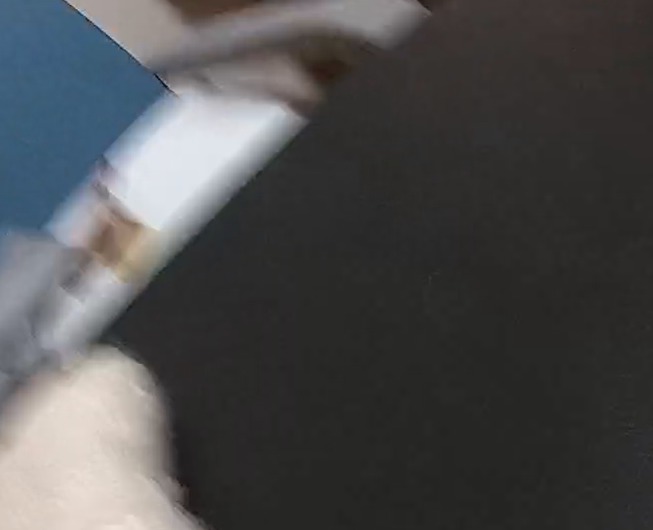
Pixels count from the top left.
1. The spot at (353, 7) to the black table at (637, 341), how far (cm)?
My estimate is 42.5 centimeters.
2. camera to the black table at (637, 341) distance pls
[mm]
It's about 136 millimeters away.
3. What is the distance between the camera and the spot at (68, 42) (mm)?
Estimated at 768 millimeters.
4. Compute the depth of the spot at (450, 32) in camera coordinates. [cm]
Maybe 32.1 centimeters.
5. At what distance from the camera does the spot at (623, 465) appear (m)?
Roughly 0.116 meters.
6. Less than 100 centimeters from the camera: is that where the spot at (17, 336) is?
yep
